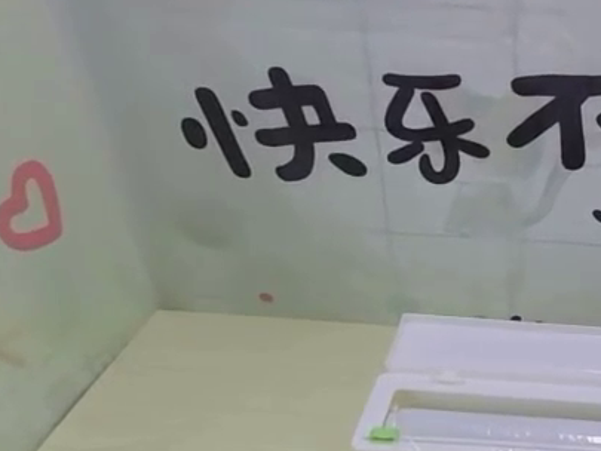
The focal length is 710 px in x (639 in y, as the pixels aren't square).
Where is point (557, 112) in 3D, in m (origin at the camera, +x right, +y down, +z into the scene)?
(0.206, -0.109, 0.580)

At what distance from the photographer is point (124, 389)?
31.03 inches

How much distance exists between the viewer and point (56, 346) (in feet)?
2.474

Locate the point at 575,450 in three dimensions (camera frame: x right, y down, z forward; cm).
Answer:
(20.0, 19.4, 51.2)

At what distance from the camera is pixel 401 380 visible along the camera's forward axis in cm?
61.4

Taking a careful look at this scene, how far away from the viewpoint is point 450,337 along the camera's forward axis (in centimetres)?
64.6

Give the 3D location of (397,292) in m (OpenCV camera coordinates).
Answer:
(0.094, 0.076, 0.759)

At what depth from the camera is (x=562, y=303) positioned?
0.697 metres

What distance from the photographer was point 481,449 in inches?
20.81

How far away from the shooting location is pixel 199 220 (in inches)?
30.36

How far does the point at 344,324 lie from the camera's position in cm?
82.2

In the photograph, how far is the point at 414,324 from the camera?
0.668 metres
